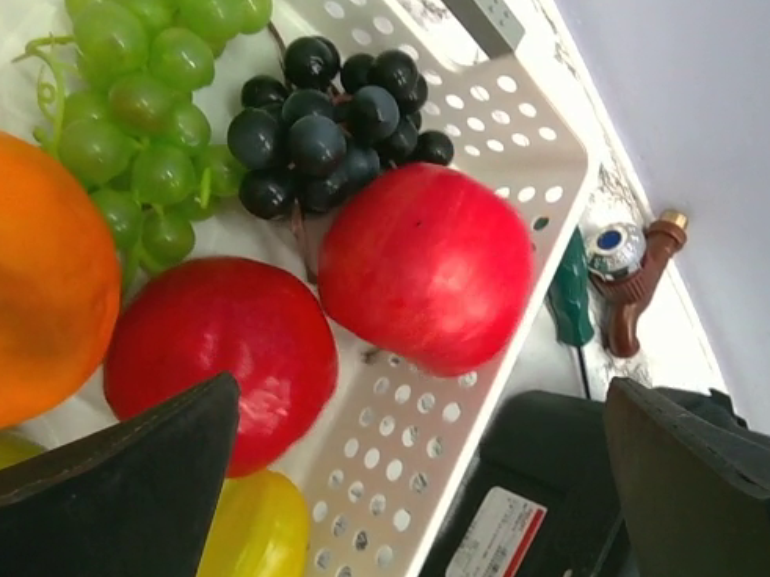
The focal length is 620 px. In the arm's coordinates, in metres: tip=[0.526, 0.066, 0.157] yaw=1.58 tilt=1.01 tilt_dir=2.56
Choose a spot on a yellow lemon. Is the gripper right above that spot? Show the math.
Yellow lemon: pixel (248, 574)
Where the gripper would land: (294, 360)
Offset right in the image ≈ -0.012 m
Offset up in the image ≈ -0.075 m
Image right, in the arm's axes = (cos(yaw), sin(yaw)) = (cos(1.58), sin(1.58)) = (-0.009, 1.000)
Image up, in the arm's axes = (-sin(yaw), cos(yaw)) = (-1.000, -0.009)
Move = offset right * image right + offset up * image up = -0.012 * (-0.009, 1.000) + (-0.075) * (-1.000, -0.009) = (0.075, -0.011) m
Goal = tip + move = (0.526, 0.066) + (0.075, -0.011) = (0.601, 0.055) m
Length of the move = sqrt(0.075^2 + (-0.011)^2) = 0.076 m
Lined up (within 0.02 m)? 0.076 >= 0.02, so no
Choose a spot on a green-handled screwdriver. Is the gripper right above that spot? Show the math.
Green-handled screwdriver: pixel (573, 317)
Where the gripper would land: (294, 360)
Offset right in the image ≈ 0.209 m
Offset up in the image ≈ -0.004 m
Image right, in the arm's axes = (cos(yaw), sin(yaw)) = (cos(1.58), sin(1.58)) = (-0.009, 1.000)
Image up, in the arm's axes = (-sin(yaw), cos(yaw)) = (-1.000, -0.009)
Move = offset right * image right + offset up * image up = 0.209 * (-0.009, 1.000) + (-0.004) * (-1.000, -0.009) = (0.002, 0.209) m
Goal = tip + move = (0.526, 0.066) + (0.002, 0.209) = (0.528, 0.275) m
Length of the move = sqrt(0.002^2 + 0.209^2) = 0.209 m
Lined up (within 0.02 m)? 0.209 >= 0.02, so no
